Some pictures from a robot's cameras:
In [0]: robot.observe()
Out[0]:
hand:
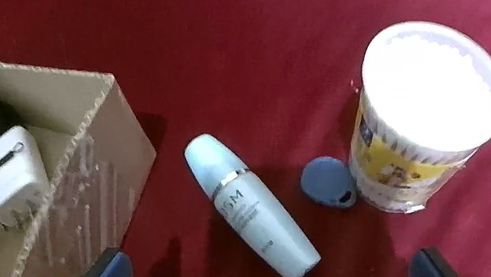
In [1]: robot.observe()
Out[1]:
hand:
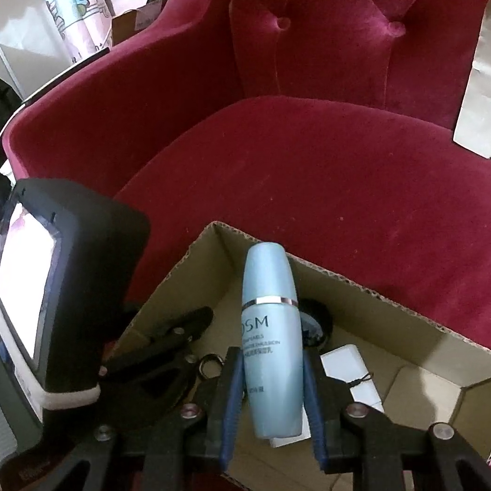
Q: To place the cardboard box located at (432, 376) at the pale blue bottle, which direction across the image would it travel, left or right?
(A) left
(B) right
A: A
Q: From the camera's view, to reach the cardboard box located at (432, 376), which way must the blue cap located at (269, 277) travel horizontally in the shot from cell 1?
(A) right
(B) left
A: A
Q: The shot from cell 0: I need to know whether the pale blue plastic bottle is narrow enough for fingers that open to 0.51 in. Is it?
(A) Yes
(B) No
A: B
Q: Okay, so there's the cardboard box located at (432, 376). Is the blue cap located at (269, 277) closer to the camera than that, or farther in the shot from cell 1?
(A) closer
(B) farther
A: A
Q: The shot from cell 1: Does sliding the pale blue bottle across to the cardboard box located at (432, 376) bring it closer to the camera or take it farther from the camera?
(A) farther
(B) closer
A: A
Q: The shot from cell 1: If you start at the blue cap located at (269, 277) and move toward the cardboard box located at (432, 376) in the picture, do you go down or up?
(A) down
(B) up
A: A
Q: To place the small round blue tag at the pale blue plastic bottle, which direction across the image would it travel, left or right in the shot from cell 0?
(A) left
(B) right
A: A
